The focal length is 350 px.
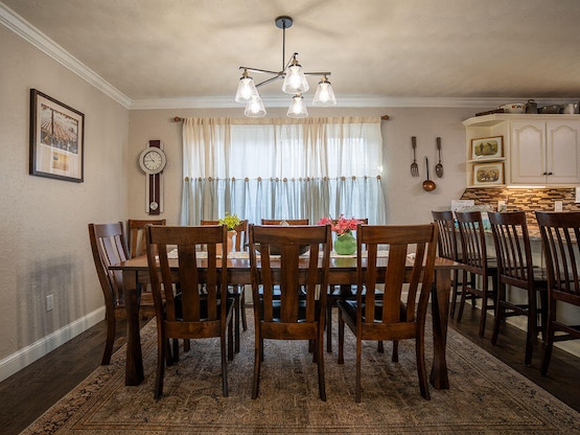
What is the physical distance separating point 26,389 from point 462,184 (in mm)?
4611

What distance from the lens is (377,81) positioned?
12.2 ft

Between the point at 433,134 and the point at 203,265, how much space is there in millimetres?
3446

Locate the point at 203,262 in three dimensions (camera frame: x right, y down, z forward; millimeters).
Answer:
(-549, 286, 2186)

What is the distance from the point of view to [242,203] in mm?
4200

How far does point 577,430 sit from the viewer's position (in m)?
1.71

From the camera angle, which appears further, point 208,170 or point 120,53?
point 208,170

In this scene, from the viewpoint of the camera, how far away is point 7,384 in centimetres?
213

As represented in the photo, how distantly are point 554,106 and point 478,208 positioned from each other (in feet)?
4.76

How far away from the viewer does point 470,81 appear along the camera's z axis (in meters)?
3.73

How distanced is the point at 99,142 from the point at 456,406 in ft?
12.2

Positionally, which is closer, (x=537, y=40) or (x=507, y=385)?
(x=507, y=385)

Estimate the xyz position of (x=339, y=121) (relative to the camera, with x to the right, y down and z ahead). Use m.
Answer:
(0.59, -1.16, 4.25)

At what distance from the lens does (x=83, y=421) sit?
1.71 metres

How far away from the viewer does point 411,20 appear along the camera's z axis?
252 centimetres

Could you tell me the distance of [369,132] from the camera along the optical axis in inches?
169

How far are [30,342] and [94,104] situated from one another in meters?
2.26

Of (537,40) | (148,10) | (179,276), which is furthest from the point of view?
(537,40)

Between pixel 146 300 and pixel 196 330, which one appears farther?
pixel 146 300

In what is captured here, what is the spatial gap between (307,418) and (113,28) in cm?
289

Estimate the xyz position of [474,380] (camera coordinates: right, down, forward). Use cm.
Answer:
(114, 100, 220)

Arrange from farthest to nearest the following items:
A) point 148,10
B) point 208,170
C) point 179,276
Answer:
point 208,170 → point 148,10 → point 179,276

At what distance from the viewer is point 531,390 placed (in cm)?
207
